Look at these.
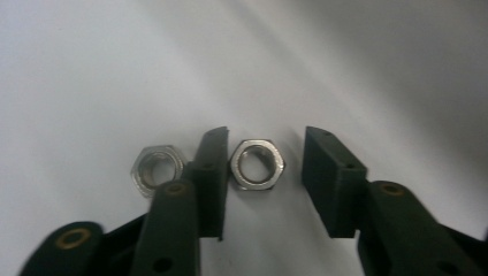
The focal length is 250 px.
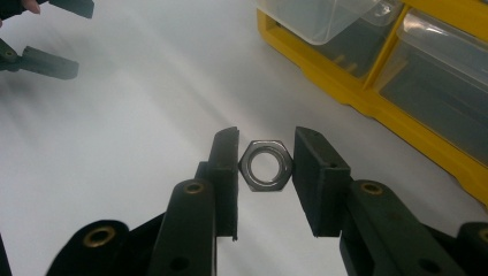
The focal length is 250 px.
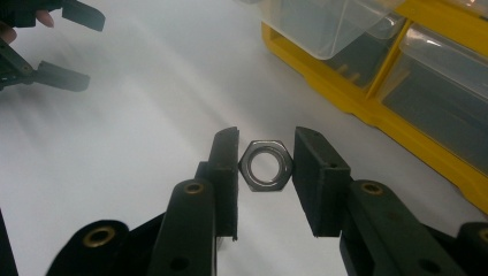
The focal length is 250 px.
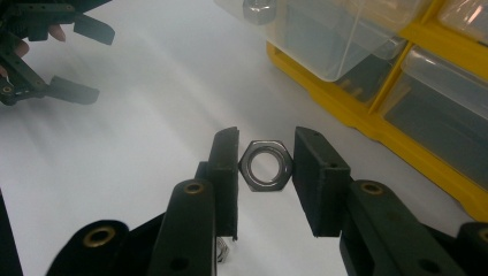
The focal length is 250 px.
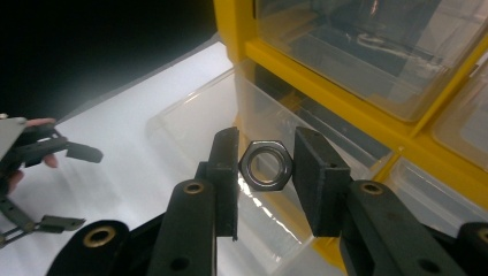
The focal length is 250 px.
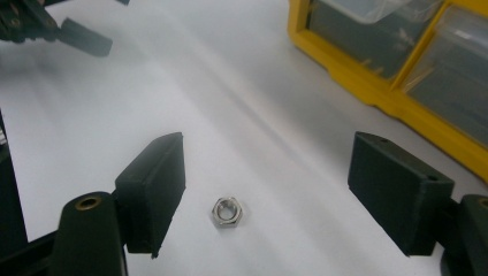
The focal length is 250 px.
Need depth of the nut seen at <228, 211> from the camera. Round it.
~20 centimetres
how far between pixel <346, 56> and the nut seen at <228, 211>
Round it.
~19 centimetres
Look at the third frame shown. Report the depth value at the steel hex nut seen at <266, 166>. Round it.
~23 centimetres
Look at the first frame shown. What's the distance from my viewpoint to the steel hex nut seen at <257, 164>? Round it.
~11 centimetres
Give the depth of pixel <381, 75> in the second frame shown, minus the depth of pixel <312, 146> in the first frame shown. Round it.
12 centimetres
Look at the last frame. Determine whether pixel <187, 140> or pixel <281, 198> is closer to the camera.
Pixel <281, 198>
